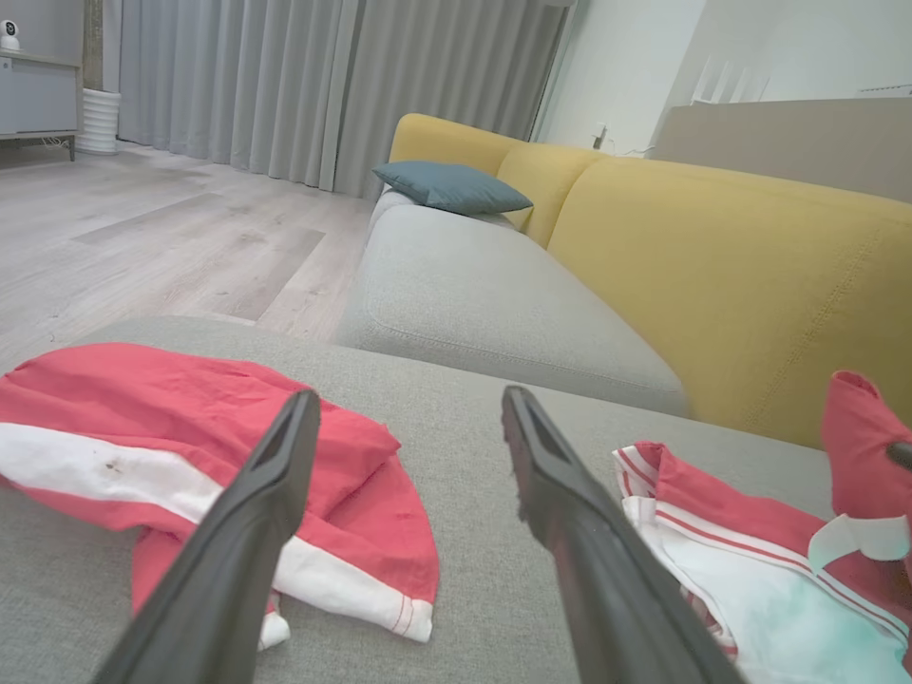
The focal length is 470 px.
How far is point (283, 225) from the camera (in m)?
2.336
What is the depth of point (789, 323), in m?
0.635
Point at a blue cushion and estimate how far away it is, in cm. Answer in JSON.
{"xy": [455, 186], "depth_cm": 169.5}
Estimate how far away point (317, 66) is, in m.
3.277
